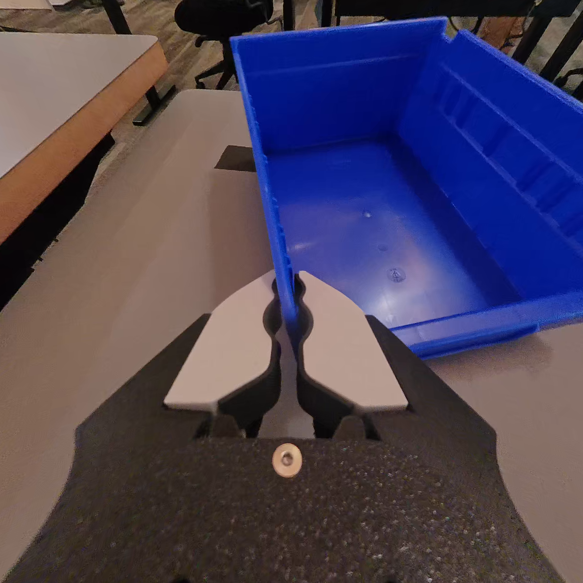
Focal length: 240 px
- Report the depth value at pixel column 173, row 351. Answer in m. Leave out the unit.
= 0.078
- How far away from the viewer does the empty blue bin seen at column 372, row 94 sit (m)? Leave out the unit.
= 0.274
- The grey counter seen at column 142, row 252 — depth (m)? Leave out the unit.
= 0.241
